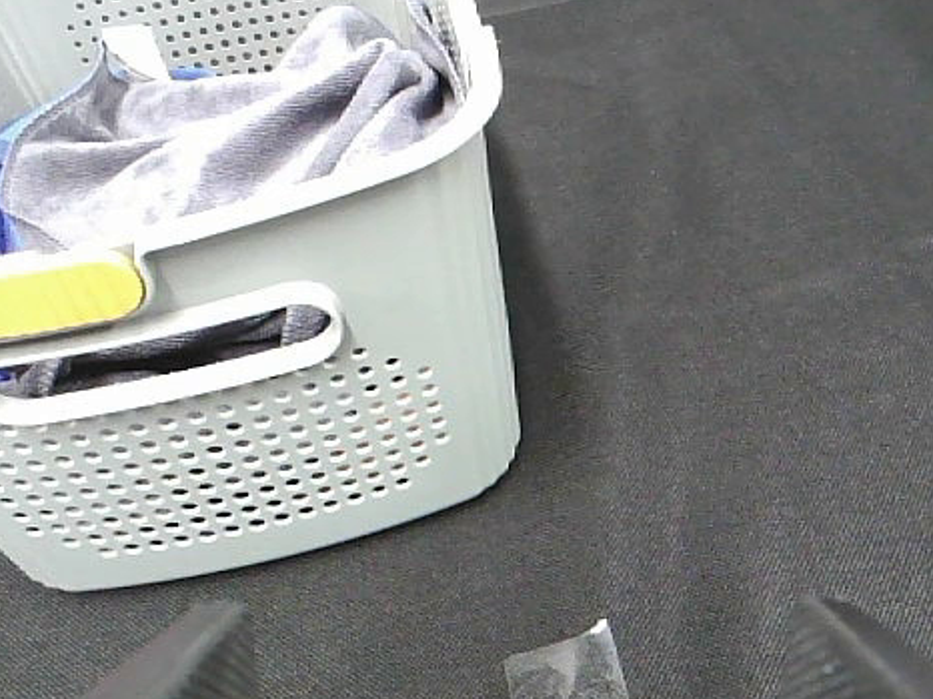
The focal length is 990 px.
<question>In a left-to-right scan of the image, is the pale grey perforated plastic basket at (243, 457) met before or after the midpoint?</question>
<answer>before</answer>
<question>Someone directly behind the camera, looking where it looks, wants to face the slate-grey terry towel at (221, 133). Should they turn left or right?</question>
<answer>left</answer>
